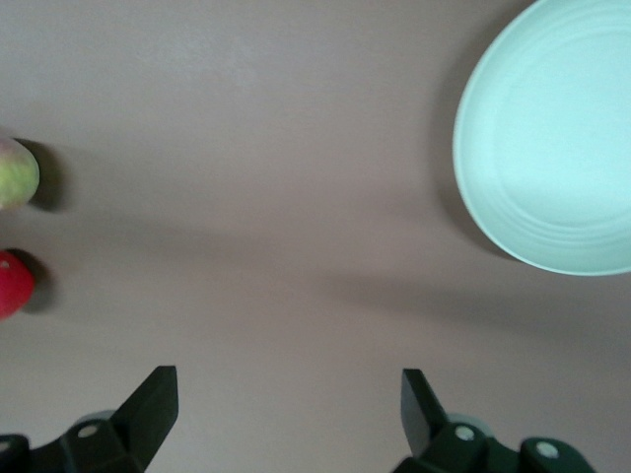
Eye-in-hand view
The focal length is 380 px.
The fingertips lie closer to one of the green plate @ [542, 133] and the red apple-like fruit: the green plate.
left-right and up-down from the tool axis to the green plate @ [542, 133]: Right by 0.198 m, up by 0.128 m.
